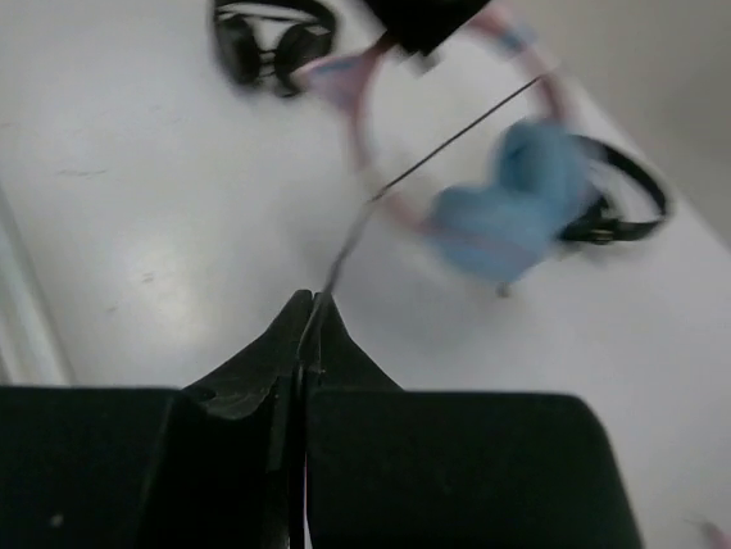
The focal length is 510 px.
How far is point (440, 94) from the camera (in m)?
0.608
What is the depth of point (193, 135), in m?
0.508
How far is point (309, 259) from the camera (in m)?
0.469
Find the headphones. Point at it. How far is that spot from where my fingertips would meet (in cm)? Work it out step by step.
Where the fingertips would meet: at (312, 302), depth ≈ 14.9 cm
Headphones: at (308, 41), depth ≈ 51.8 cm
Forward = object depth - fingertip depth = 51.8 - 14.9 = 36.9 cm
Right of the fingertips ≈ -1.8 cm
Down from the fingertips ≈ -22.1 cm
Straight-line distance = √(forward² + right² + down²) = √(36.9² + (-1.8)² + (-22.1)²) = 43.0 cm
